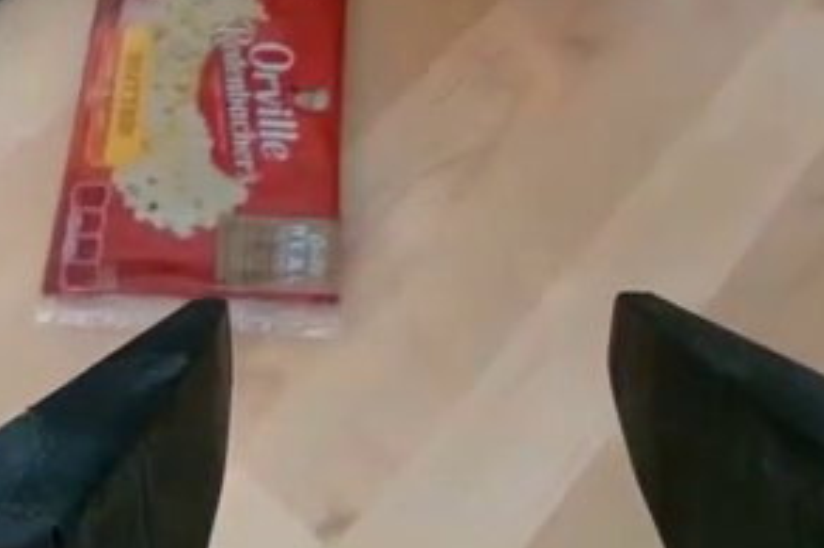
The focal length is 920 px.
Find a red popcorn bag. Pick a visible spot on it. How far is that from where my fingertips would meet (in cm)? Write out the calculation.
Where the fingertips would meet: at (430, 344), depth ≈ 11.0 cm
Red popcorn bag: at (198, 201), depth ≈ 33.1 cm
Ahead = object depth - fingertip depth = 33.1 - 11.0 = 22.1 cm
Right of the fingertips ≈ -6.3 cm
Down from the fingertips ≈ -1.3 cm
Straight-line distance = sqrt(ahead^2 + right^2 + down^2) = sqrt(22.1^2 + (-6.3)^2 + (-1.3)^2) = 23.0 cm
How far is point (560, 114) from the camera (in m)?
0.366
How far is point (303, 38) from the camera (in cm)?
36.3
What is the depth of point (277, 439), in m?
0.307
